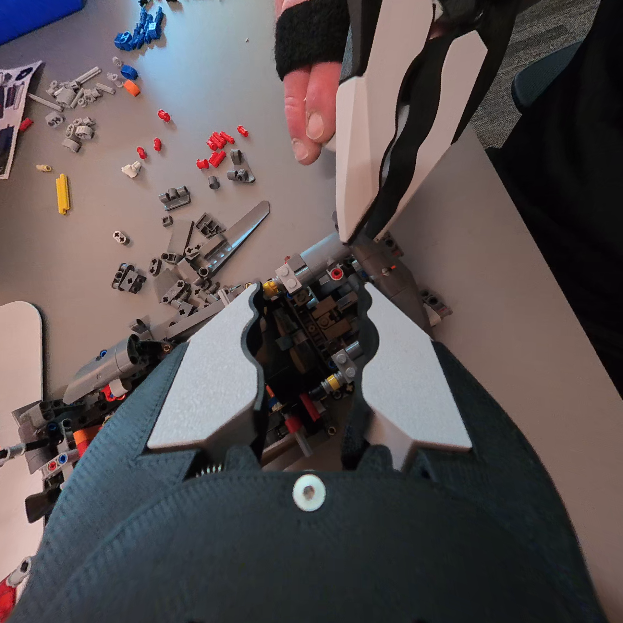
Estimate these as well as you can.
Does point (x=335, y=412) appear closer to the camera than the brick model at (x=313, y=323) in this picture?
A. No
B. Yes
A. No
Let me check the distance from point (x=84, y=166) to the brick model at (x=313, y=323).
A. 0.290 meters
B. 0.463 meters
A. 0.290 meters
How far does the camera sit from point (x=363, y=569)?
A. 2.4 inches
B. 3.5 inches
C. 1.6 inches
C. 1.6 inches
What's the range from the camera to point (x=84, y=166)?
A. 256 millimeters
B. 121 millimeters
A. 256 millimeters
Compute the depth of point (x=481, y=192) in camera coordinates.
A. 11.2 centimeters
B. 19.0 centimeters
B. 19.0 centimeters
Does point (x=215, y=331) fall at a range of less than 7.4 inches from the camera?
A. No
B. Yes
B. Yes
